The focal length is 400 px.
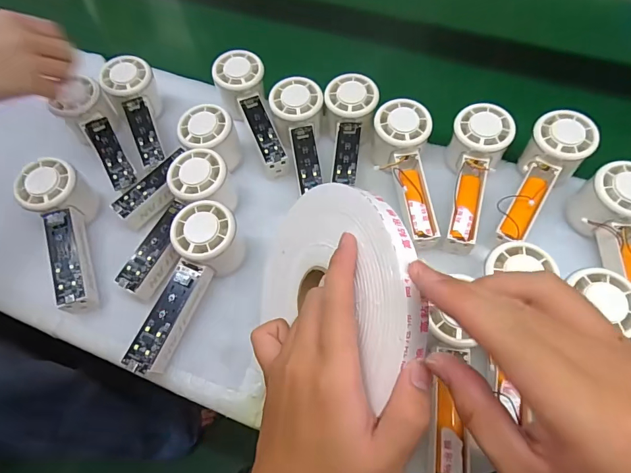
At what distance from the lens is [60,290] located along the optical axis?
0.352 m

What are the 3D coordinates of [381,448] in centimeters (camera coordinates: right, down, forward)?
(3.1, 10.0, 18.6)

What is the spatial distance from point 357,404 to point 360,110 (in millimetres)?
312

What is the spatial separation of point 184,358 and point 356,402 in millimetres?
207

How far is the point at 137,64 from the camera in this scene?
460mm

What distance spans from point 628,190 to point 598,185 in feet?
0.080

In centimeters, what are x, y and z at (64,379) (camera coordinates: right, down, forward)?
(-40.9, 23.3, 64.8)

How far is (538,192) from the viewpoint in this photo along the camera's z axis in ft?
1.253

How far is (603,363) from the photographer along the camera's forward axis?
14.3 centimetres

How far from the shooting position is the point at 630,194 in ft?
1.151

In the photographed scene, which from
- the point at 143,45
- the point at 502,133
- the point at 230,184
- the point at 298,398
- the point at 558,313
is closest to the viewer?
the point at 558,313

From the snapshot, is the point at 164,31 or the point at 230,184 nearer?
the point at 230,184

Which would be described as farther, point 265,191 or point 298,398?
point 265,191

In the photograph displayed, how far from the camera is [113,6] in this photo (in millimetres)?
1890

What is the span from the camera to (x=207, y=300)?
37.1cm

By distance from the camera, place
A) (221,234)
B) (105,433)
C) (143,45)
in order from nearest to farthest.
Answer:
1. (221,234)
2. (105,433)
3. (143,45)

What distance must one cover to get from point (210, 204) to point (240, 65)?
18.8cm

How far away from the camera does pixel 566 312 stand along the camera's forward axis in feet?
0.538

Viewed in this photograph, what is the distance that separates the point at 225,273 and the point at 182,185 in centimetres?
9.4

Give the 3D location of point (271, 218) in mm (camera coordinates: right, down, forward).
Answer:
(-47, -19, 423)

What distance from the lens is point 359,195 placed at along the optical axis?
0.233 m

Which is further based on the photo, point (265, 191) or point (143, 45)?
point (143, 45)

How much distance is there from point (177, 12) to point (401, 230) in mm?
2266
